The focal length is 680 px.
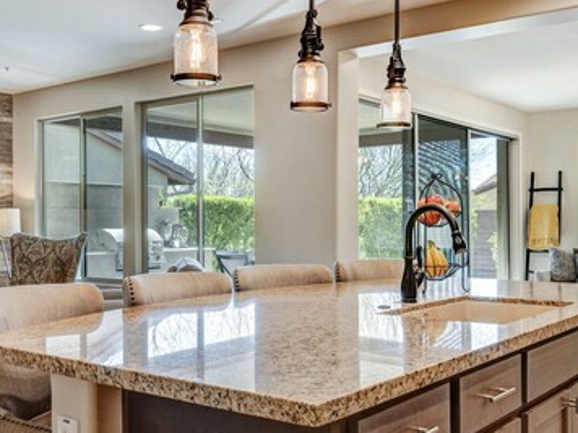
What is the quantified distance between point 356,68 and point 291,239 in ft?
4.44

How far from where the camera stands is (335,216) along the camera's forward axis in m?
4.85

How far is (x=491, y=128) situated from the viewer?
803 cm

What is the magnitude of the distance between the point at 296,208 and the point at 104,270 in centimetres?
252

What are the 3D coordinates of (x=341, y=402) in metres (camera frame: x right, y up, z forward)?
(0.08, -0.29, 1.07)

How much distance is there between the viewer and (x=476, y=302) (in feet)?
8.72

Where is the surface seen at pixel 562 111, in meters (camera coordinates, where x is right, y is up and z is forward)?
(3.43, 1.33, 8.78)

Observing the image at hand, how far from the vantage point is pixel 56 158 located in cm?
712

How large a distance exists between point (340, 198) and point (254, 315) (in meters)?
2.90

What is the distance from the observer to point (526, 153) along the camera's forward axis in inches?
355

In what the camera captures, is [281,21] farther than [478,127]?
No

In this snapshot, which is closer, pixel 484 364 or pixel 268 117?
pixel 484 364

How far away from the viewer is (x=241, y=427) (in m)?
1.22

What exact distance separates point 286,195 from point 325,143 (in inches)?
20.2

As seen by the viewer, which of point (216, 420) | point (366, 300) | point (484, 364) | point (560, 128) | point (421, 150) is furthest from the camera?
point (560, 128)

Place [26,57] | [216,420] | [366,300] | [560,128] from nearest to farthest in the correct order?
[216,420] → [366,300] → [26,57] → [560,128]

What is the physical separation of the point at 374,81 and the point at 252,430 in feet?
16.6

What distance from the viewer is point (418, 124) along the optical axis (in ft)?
22.1

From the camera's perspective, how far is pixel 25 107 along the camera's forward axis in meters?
7.27

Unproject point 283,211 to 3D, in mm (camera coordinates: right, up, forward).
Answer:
(-47, 37, 5160)

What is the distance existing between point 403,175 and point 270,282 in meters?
3.81

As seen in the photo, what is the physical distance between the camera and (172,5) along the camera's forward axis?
4422mm

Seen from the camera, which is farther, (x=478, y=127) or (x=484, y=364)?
(x=478, y=127)
